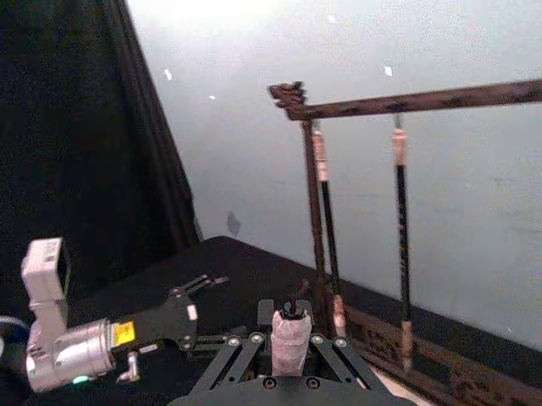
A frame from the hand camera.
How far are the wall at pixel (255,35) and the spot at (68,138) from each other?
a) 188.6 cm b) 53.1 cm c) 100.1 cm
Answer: b
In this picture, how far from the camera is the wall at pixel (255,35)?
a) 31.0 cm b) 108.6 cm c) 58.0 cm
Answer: c
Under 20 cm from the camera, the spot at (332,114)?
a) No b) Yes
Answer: a
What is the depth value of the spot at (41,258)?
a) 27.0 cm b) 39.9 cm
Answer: a
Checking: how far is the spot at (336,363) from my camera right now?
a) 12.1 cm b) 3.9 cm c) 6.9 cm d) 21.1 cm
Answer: a
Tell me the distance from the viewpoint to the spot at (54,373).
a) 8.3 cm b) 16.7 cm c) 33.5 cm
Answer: c
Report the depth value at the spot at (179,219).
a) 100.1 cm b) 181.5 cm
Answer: a
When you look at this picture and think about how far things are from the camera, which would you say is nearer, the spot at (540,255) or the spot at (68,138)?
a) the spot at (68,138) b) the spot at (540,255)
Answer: b
